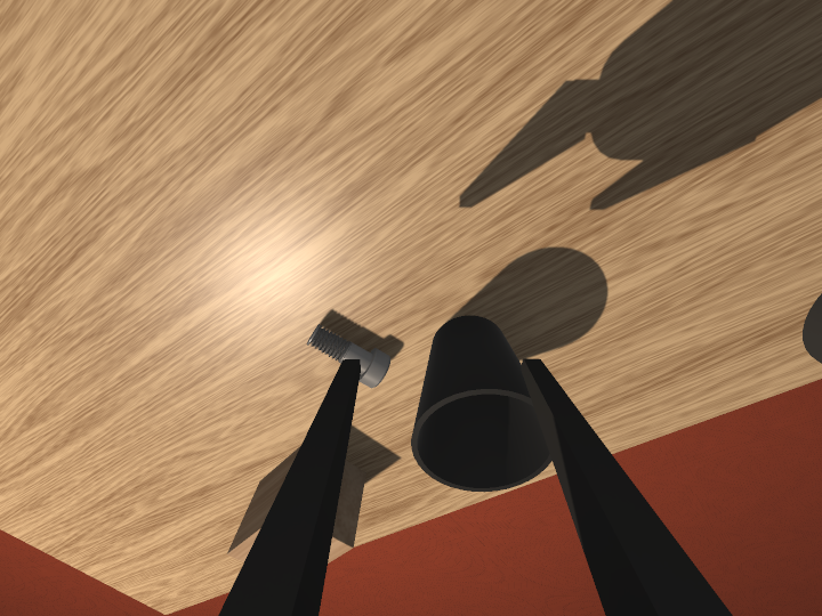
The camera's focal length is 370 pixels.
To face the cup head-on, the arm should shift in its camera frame down.
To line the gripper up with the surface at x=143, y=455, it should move 9.7 inches left and 7.0 inches down.
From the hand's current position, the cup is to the right.
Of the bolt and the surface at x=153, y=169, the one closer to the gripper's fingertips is the bolt.
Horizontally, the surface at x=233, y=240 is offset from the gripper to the left.
